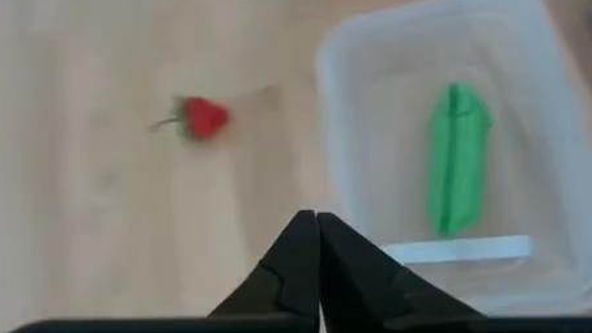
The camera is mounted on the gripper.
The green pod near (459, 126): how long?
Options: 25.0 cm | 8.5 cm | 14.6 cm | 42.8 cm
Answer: 8.5 cm
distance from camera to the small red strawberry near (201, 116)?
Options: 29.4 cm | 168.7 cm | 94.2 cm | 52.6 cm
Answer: 29.4 cm
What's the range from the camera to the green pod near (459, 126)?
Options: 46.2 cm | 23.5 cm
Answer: 23.5 cm
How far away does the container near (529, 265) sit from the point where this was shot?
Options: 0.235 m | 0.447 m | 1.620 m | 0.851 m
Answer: 0.235 m
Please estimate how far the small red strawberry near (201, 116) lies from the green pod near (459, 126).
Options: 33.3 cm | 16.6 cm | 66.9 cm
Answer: 16.6 cm
